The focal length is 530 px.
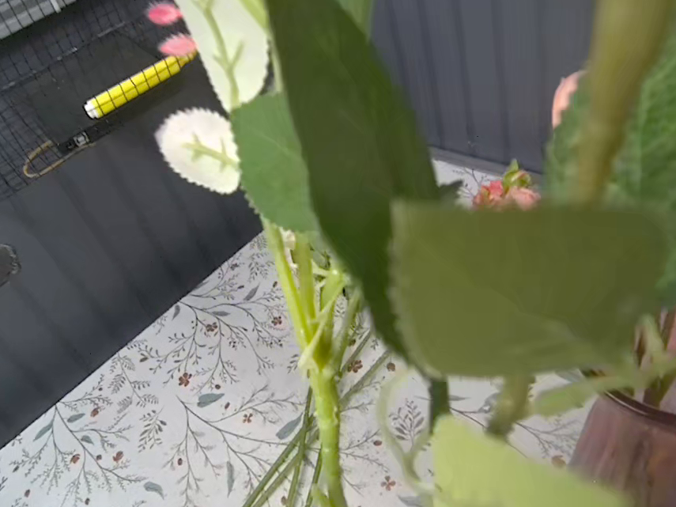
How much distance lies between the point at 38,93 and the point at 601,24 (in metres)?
0.610

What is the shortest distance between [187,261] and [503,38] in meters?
0.513

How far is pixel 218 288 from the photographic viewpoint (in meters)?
0.720

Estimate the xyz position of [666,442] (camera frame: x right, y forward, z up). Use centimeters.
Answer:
(15.8, 26.3, -8.6)

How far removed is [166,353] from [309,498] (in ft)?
0.927

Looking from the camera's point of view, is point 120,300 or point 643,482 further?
point 120,300

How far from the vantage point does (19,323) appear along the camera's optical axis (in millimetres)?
650

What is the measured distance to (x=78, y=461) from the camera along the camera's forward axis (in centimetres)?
57.1

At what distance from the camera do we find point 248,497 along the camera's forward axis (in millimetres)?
488

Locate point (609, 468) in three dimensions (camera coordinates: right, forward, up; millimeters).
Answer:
(149, 300, -112)

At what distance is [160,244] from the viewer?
2.460 feet

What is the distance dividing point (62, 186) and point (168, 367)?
0.244 m

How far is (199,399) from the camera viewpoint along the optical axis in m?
0.588

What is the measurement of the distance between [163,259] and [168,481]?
32.6cm

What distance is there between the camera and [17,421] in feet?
2.245

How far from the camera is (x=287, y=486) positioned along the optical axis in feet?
1.597

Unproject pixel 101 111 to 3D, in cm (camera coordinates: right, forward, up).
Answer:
(-22.4, 49.3, 12.4)

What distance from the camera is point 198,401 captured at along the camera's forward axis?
588 mm

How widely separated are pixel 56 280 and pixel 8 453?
0.660ft
